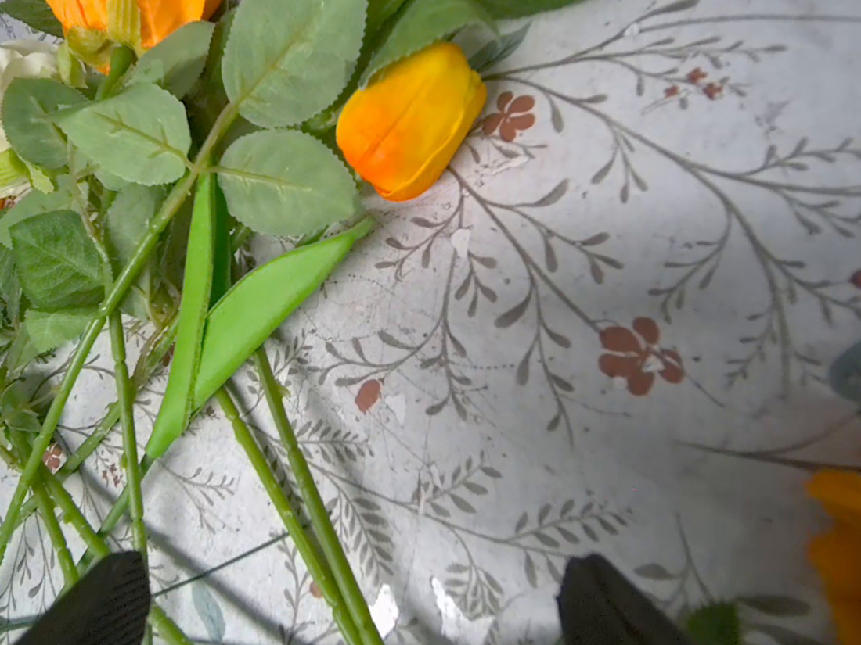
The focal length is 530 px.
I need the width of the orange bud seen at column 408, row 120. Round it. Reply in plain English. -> 3 cm
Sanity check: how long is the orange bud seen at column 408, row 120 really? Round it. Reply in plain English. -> Roughly 4 cm.
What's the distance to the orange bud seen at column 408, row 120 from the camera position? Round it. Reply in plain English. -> 15 cm from the camera.
